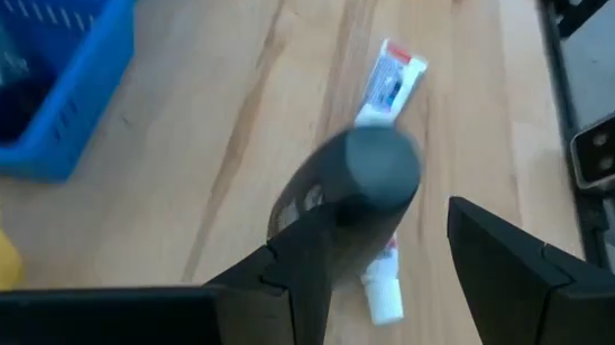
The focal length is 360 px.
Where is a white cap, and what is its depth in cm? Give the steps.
Pixel: (382, 288)
Edge pixels: (381, 280), (388, 323)
Span in the image = sqrt((388 - 381)^2 + (323 - 280)^2) = 44 px
Actual span ≈ 1.9 cm
Depth = focal length * actual span / span in the image = 360 * 1.9 / 44 = 15.5 cm
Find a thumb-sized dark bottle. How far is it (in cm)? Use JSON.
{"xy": [359, 175], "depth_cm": 9.5}
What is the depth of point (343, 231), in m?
0.102
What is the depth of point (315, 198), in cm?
10.8
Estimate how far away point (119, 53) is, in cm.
19.0
